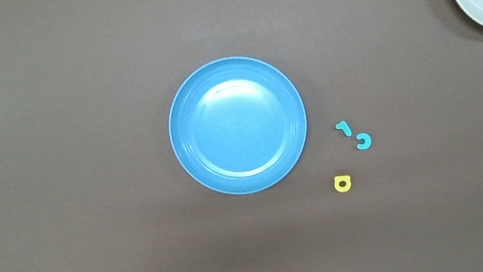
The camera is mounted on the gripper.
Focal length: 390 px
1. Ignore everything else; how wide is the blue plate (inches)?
7.7
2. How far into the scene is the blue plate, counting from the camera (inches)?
22.5
